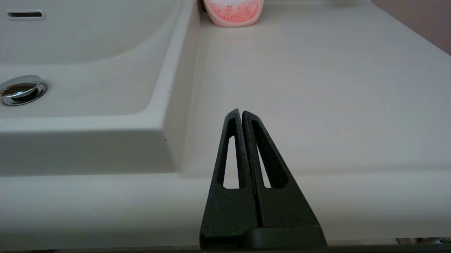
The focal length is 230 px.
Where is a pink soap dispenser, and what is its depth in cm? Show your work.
Pixel: (233, 12)
Edges: (208, 13), (260, 13)
Size in pixels = 260 - 208 = 52 px
True size ~ 9.0 cm
Depth = focal length * true size / size in pixels = 230 * 9.0 / 52 = 39.8 cm
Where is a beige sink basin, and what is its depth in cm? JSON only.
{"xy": [88, 52], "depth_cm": 41.9}
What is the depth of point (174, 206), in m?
0.18
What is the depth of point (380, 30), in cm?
37.7
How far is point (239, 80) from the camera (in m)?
0.29
